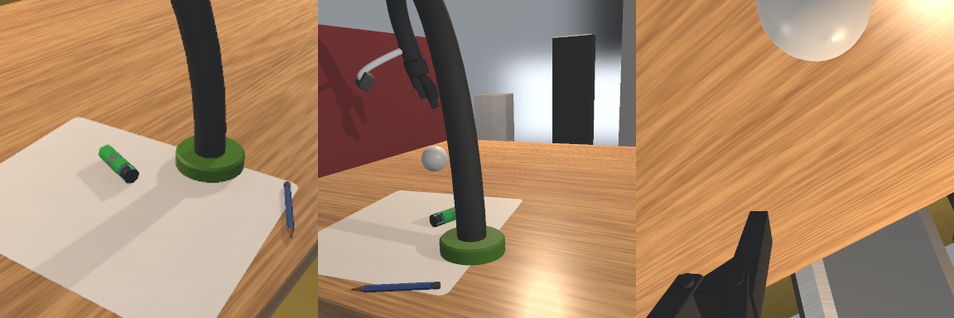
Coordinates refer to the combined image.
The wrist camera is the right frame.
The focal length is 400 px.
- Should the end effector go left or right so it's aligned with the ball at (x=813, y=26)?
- Left
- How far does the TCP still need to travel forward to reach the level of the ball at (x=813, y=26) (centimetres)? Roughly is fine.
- 10 cm
